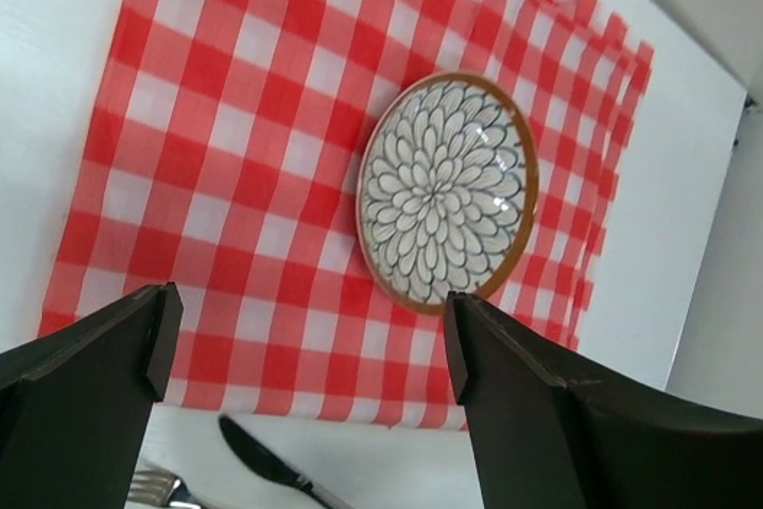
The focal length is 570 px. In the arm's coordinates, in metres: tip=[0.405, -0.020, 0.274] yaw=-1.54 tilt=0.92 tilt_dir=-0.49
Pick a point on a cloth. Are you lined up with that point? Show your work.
Cloth: pixel (230, 103)
Where the gripper would land if lowered vertically: (107, 221)
Error right in the picture: about 0.083 m
Error up in the picture: about 0.078 m
Picture right, in the arm's axes = (cos(yaw), sin(yaw)) = (cos(-1.54), sin(-1.54)) = (0.031, -1.000)
Picture up, in the arm's axes = (-sin(yaw), cos(yaw)) = (1.000, 0.031)
Move = error right * picture right + error up * picture up = 0.083 * (0.031, -1.000) + 0.078 * (1.000, 0.031) = (0.081, -0.081) m
Goal = tip + move = (0.405, -0.020) + (0.081, -0.081) = (0.486, -0.101) m
Distance to move = sqrt(0.081^2 + (-0.081)^2) = 0.115 m
Lined up (within 0.02 m)? 0.115 >= 0.02, so no
